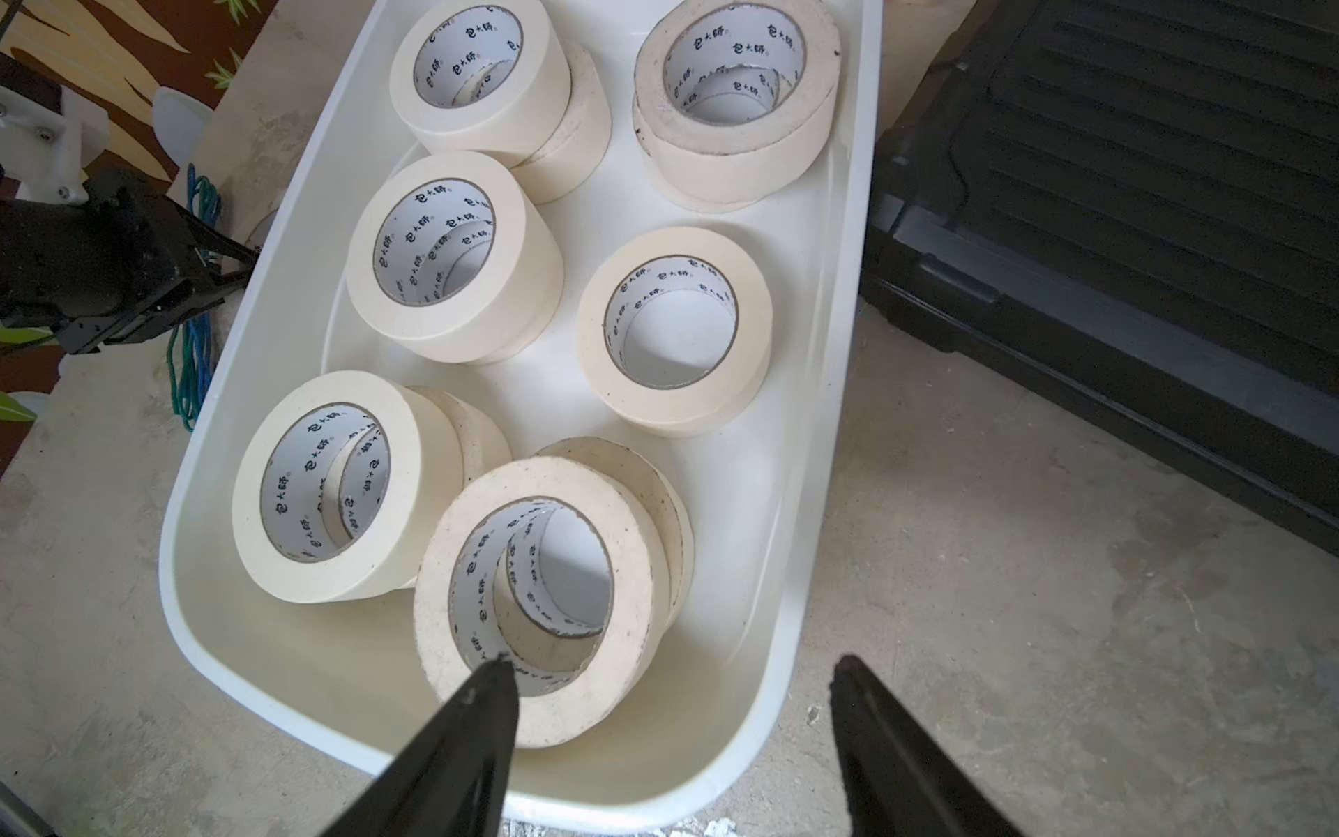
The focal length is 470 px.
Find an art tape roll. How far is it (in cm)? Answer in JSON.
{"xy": [467, 111], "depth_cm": 29.7}
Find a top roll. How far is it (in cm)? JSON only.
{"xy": [736, 71], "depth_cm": 31.3}
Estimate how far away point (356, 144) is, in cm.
31.4
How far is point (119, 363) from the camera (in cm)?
41.2
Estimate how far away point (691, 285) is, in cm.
31.2
